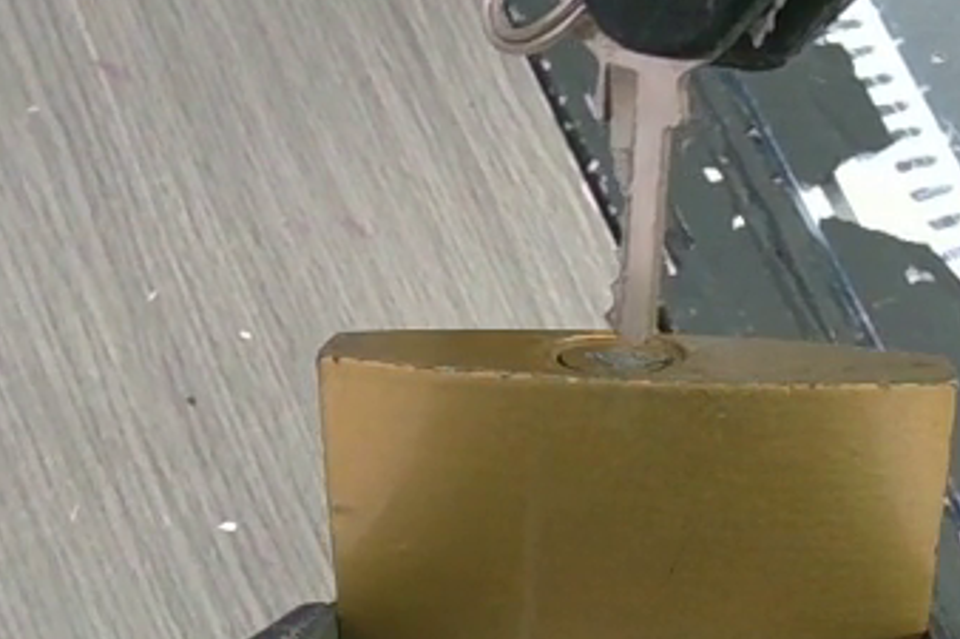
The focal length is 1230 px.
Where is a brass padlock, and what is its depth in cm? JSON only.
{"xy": [631, 515], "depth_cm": 12.6}
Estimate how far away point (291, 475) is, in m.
0.296
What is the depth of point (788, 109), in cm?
38.6
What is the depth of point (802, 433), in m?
0.124
